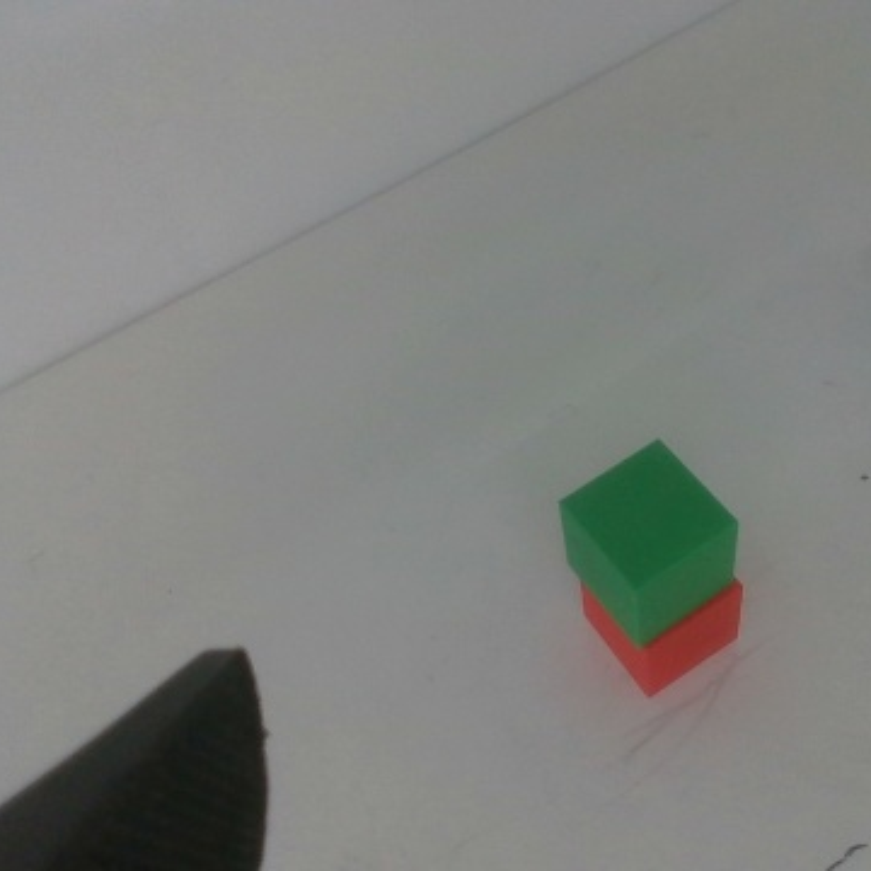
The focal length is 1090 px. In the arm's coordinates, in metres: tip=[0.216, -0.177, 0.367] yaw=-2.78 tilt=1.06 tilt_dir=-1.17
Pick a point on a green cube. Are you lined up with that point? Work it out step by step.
Green cube: pixel (649, 535)
Where the gripper would land, going straight down: below the picture
Error right in the picture ≈ 0.007 m
Error up in the picture ≈ 0.175 m
Picture right, in the arm's axes = (cos(yaw), sin(yaw)) = (cos(-2.78), sin(-2.78)) = (-0.935, -0.354)
Picture up, in the arm's axes = (-sin(yaw), cos(yaw)) = (0.354, -0.935)
Move = error right × picture right + error up × picture up = 0.007 × (-0.935, -0.354) + 0.175 × (0.354, -0.935) = (0.055, -0.166) m
Target = tip + move = (0.216, -0.177) + (0.055, -0.166) = (0.271, -0.343) m
Distance to move = √(0.055² + (-0.166)²) = 0.175 m
Lined up (within 0.02 m)? 0.175 ≥ 0.02, so no
